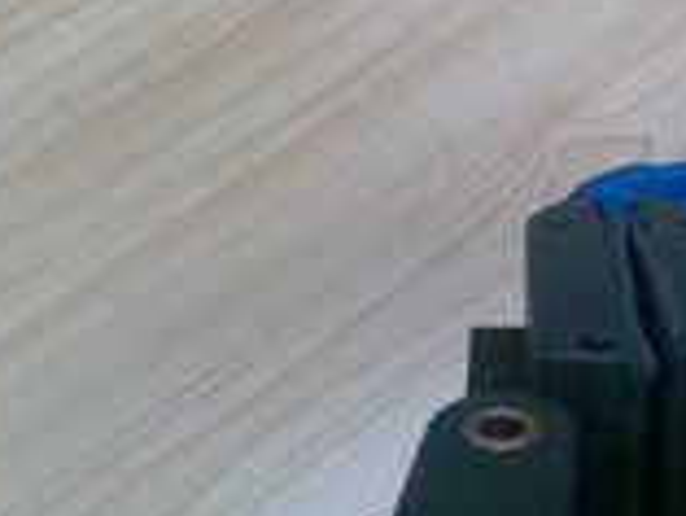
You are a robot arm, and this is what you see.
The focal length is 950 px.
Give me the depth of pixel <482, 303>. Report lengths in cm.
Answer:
20.1 cm
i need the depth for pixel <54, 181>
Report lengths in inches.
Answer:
9.1 in
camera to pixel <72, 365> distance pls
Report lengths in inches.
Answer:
8.3 in
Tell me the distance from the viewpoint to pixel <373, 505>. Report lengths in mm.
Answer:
189 mm
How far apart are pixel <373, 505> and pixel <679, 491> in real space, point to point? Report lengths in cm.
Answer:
11.7 cm
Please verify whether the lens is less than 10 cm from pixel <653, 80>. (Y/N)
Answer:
N
